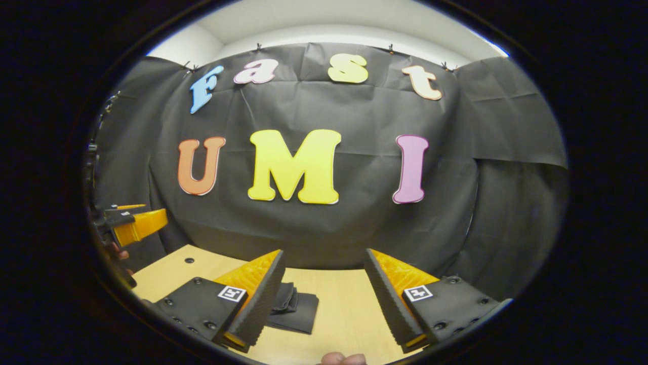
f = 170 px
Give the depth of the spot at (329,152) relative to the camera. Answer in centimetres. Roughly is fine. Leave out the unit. 59
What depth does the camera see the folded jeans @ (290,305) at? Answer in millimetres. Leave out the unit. 366
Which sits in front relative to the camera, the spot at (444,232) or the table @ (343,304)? table @ (343,304)
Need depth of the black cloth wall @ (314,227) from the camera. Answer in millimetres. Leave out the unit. 603
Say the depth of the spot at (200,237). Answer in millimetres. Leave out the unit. 600
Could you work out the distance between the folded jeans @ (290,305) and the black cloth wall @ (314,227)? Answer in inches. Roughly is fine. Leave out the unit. 14
